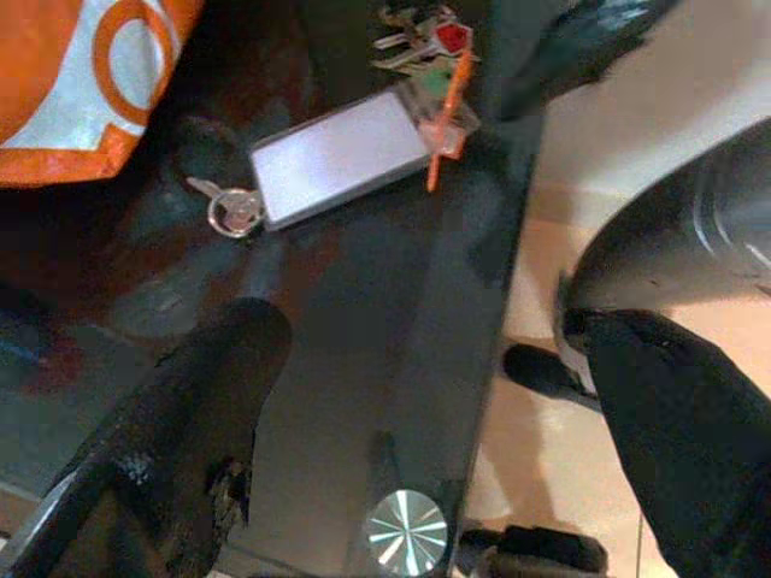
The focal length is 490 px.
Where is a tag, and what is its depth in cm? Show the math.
Location: (343, 155)
Edges: (258, 189), (415, 125)
Size in pixels = sqrt((415 - 258)^2 + (189 - 125)^2) = 170 px
Physical size: about 8.5 cm
Distance from the camera = focal length * physical size / size in pixels = 490 * 8.5 / 170 = 24.5 cm
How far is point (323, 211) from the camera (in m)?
0.24
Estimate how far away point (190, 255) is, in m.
0.24
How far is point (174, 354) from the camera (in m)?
0.07
